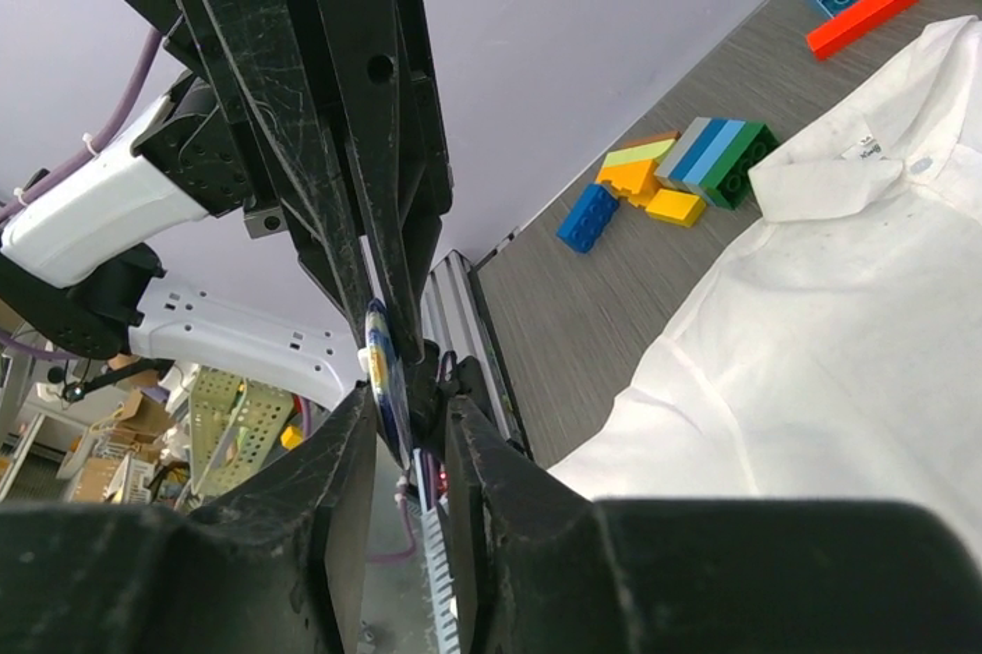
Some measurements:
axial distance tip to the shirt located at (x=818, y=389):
12.9 centimetres
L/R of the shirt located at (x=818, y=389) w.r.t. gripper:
right
